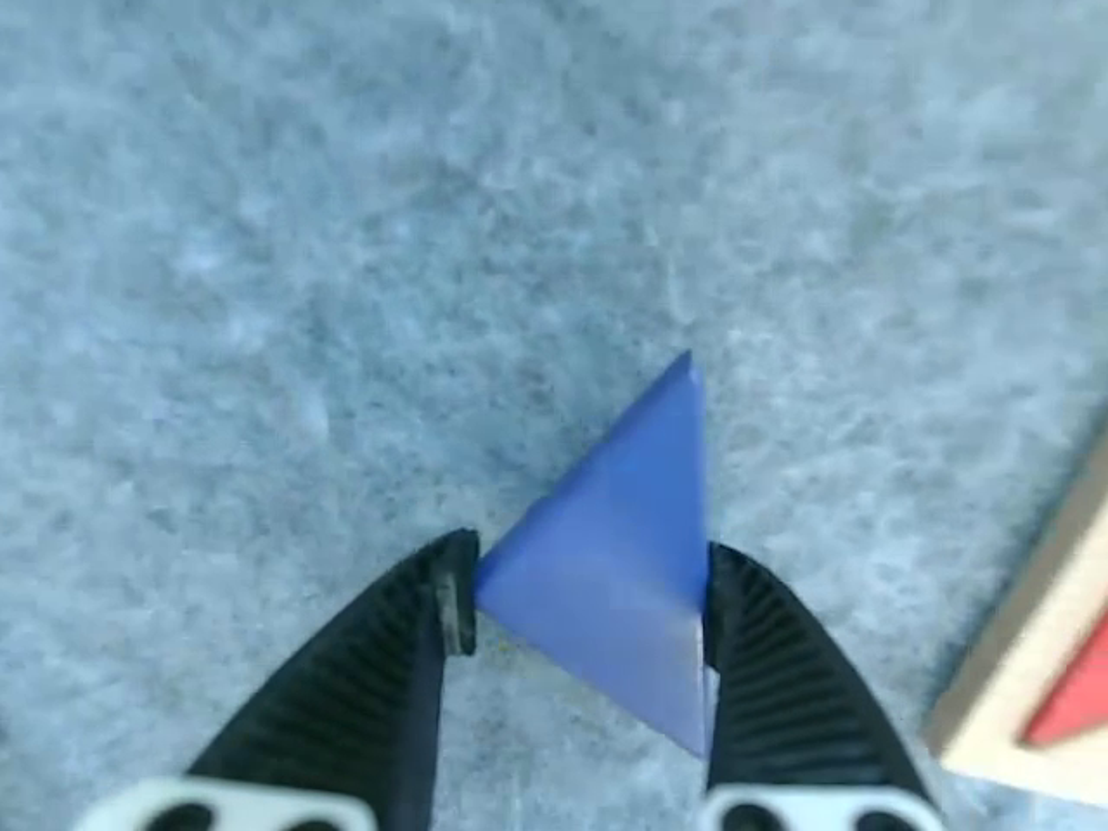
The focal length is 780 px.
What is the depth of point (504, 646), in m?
0.142
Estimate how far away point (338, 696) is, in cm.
8.9
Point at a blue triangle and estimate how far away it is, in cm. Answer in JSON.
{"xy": [615, 546], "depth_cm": 11.2}
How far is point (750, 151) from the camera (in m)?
0.107
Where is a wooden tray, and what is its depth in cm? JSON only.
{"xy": [1020, 695], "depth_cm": 13.5}
